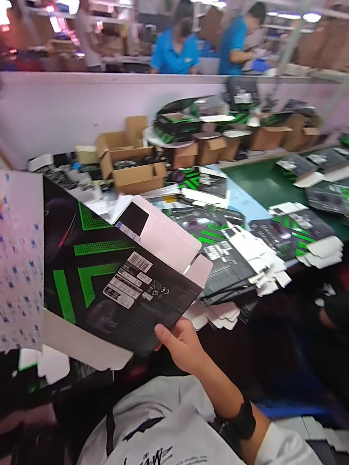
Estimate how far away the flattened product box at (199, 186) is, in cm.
92.0
